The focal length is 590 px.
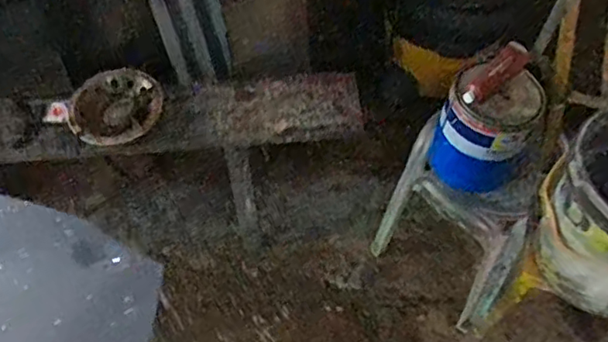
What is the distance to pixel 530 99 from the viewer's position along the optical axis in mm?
1150

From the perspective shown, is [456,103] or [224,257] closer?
[456,103]

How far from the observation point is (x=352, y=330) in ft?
4.945

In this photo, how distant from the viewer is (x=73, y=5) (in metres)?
1.563

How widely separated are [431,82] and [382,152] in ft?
0.755

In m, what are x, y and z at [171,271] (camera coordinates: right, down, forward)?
(-0.360, 0.271, 1.609)

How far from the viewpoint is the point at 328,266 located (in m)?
1.583

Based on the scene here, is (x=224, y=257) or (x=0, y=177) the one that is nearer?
(x=0, y=177)

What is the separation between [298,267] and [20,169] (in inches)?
28.80

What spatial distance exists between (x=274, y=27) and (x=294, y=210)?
509 millimetres

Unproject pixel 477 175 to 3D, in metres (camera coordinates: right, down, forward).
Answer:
(0.339, 0.009, 1.168)

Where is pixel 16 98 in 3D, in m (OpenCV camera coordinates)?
(-0.714, -0.179, 1.467)

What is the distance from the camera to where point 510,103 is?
3.928ft

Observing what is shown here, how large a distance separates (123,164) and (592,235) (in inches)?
43.90

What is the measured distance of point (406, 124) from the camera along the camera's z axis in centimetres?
160.3

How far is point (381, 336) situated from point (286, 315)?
0.257 m

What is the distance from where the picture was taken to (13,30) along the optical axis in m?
1.485

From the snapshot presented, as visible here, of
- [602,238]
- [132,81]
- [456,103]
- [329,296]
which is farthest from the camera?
[329,296]

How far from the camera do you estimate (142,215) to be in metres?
1.572

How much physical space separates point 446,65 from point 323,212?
1.704 ft

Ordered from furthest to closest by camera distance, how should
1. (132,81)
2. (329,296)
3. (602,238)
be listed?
(329,296)
(132,81)
(602,238)

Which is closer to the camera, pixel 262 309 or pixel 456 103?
pixel 456 103

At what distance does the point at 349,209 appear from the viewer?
1667 millimetres
